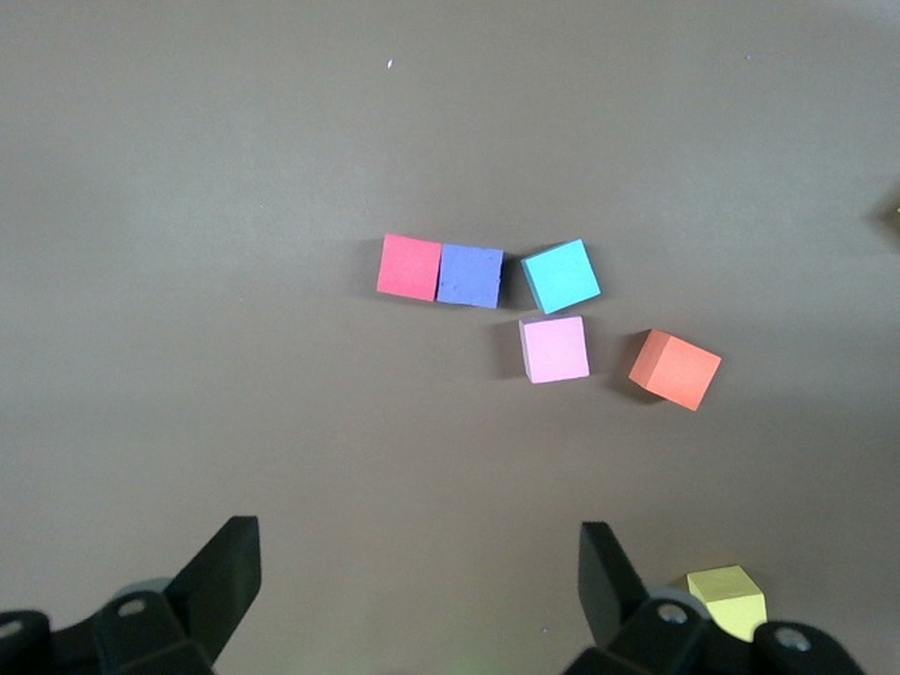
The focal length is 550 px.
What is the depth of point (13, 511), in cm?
66.4
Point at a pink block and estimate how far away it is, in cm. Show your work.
Position in the image: (554, 350)
Edge pixels: (550, 317), (558, 380)
Size in pixels = sqrt((558 - 550)**2 + (380 - 317)**2) = 64 px
True size ~ 6.6 cm
Distance from the camera = focal length * true size / size in pixels = 550 * 6.6 / 64 = 56.7 cm
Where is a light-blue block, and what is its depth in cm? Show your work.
Position in the image: (560, 277)
Edge pixels: (531, 287), (589, 266)
Size in pixels = sqrt((589 - 531)**2 + (287 - 266)**2) = 62 px
True size ~ 6.2 cm
Distance from the camera = focal length * true size / size in pixels = 550 * 6.2 / 62 = 55.0 cm
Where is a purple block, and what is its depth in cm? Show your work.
Position in the image: (470, 267)
Edge pixels: (440, 272), (499, 279)
Size in pixels = sqrt((499 - 440)**2 + (279 - 272)**2) = 59 px
True size ~ 6.0 cm
Distance from the camera = focal length * true size / size in pixels = 550 * 6.0 / 59 = 55.9 cm
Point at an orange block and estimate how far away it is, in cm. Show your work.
Position in the image: (672, 369)
Edge pixels: (640, 351), (708, 385)
Size in pixels = sqrt((708 - 640)**2 + (385 - 351)**2) = 76 px
True size ~ 7.7 cm
Distance from the camera = focal length * true size / size in pixels = 550 * 7.7 / 76 = 55.7 cm
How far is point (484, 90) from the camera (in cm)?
58.1
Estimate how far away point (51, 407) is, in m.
0.643
